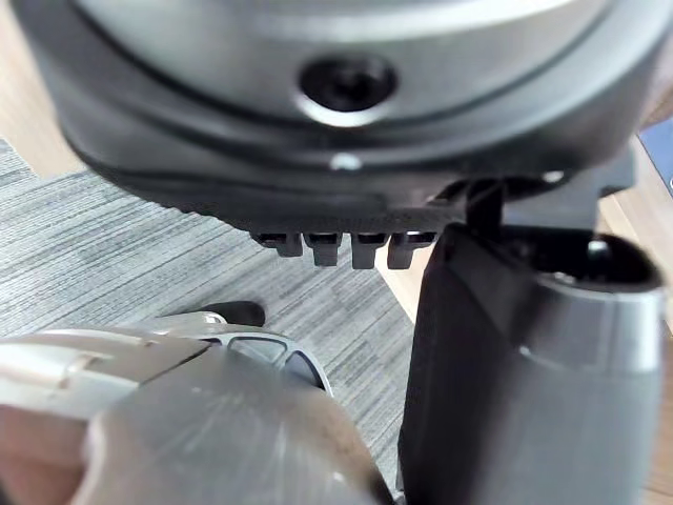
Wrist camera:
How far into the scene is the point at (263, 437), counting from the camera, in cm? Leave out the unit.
6.2
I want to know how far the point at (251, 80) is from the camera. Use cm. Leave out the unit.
4.2
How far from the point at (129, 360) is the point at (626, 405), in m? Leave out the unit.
0.091
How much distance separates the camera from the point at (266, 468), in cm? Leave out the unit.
5.5
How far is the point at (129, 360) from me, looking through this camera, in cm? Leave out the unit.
7.1
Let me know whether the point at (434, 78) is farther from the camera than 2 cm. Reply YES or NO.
YES
